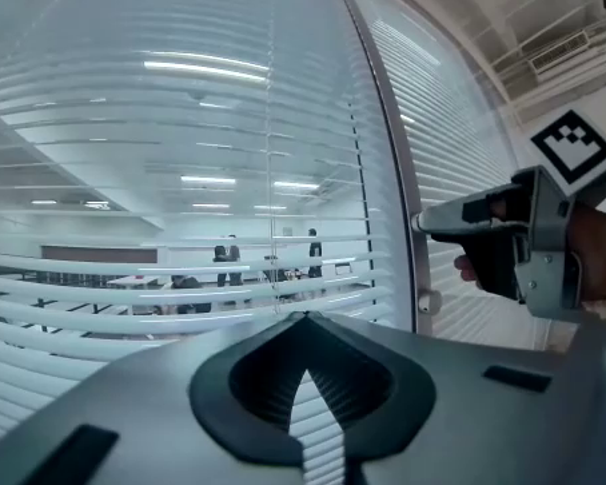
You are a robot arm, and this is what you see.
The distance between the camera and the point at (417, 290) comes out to nine inches.
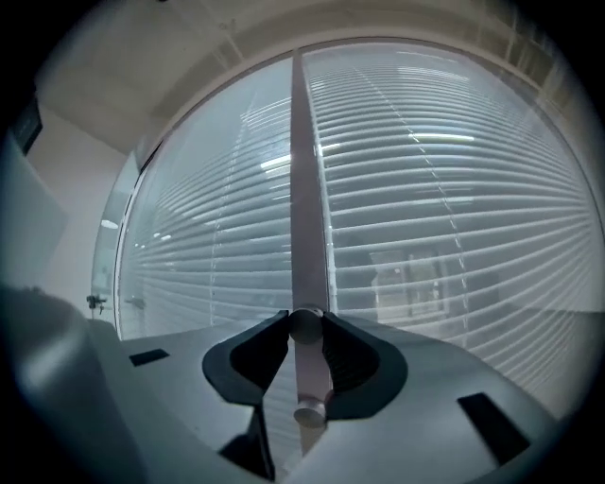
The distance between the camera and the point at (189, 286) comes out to eight inches.
